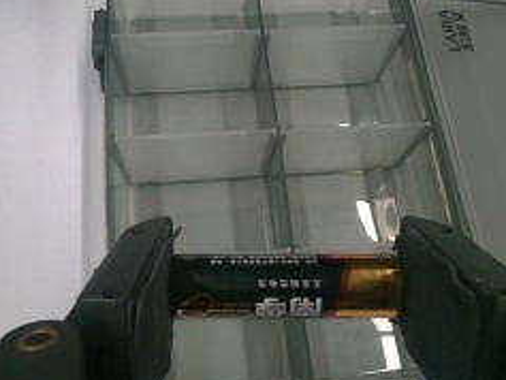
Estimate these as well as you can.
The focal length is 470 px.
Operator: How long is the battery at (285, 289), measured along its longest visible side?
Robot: 4.2 centimeters
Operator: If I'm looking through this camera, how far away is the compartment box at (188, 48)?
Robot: 20.0 centimeters
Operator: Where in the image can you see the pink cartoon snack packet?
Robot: not in frame
